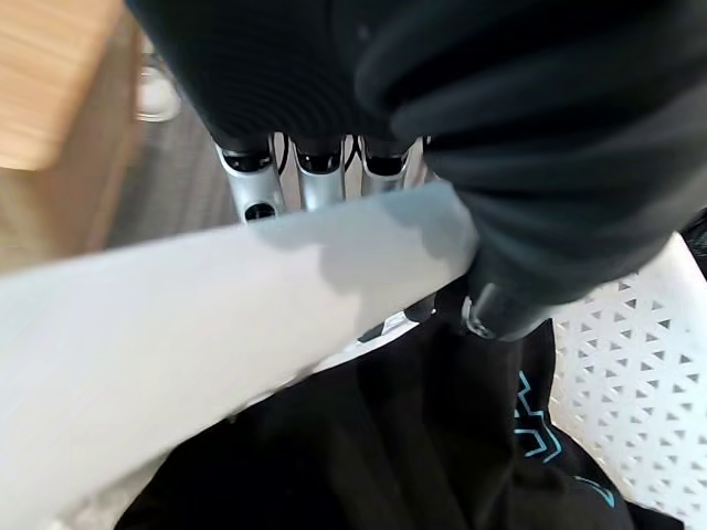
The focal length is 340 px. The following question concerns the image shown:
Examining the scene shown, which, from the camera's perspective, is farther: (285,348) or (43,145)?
(43,145)

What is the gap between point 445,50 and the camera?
0.151ft

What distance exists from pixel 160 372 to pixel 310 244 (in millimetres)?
33

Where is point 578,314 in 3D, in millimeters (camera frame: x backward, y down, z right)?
(-211, 17, 133)

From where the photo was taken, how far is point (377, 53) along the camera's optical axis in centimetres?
4.9

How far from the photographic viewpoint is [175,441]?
0.213 ft

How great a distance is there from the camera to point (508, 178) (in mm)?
56

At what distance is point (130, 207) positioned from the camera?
66.6 centimetres

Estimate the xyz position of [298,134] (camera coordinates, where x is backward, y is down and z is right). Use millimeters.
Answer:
(-73, -32, -13)

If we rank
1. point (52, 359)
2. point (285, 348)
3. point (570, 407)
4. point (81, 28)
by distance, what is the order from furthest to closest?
point (81, 28) → point (570, 407) → point (285, 348) → point (52, 359)

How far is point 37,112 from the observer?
240 millimetres

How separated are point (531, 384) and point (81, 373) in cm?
22.3

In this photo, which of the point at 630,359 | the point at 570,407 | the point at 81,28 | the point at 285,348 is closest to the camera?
the point at 285,348

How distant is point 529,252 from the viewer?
0.220 feet

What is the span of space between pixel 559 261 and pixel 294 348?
0.054m

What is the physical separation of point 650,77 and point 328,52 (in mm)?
42

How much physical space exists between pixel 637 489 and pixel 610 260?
0.234 m

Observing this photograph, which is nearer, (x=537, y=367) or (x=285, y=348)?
(x=285, y=348)

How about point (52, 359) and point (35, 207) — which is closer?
point (52, 359)

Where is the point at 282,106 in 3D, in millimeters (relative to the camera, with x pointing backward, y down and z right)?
(-64, -34, -15)

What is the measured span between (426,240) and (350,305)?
0.023 meters

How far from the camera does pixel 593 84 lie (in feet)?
0.135

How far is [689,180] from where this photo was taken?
0.049 m
